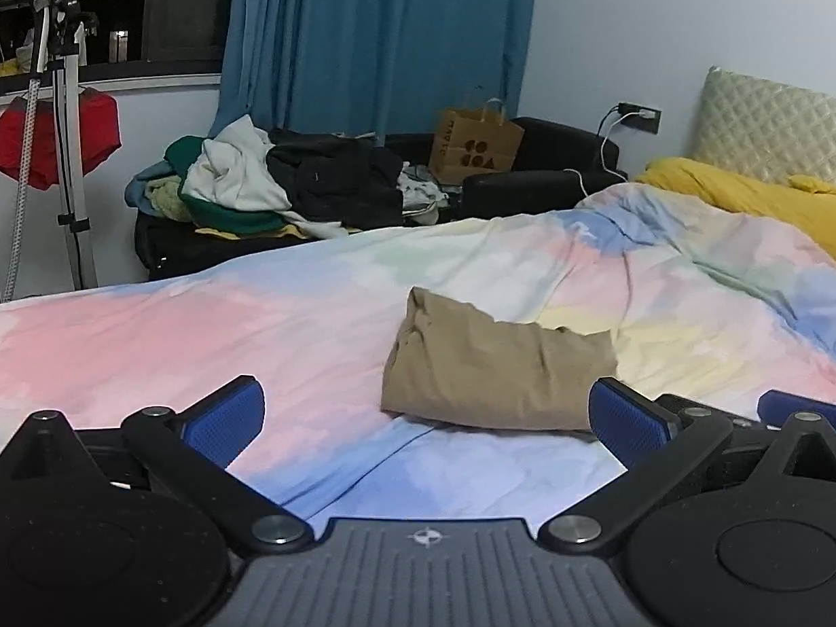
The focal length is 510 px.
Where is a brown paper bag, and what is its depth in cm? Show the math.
Pixel: (474, 140)
Edges: (432, 150), (523, 133)
Size in the image = sqrt((523 - 432)**2 + (150 - 133)**2) = 93 px
Actual size ~ 38.2 cm
Distance from the camera = focal length * actual size / size in the image = 510 * 38.2 / 93 = 209.5 cm
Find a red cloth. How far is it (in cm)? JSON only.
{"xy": [100, 134], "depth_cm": 121.0}
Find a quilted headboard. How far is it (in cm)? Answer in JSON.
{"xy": [756, 128], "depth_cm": 124.2}
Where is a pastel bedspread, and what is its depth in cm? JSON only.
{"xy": [719, 306], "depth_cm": 79.7}
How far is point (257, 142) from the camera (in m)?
1.481
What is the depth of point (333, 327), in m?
0.653
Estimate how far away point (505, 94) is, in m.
2.318
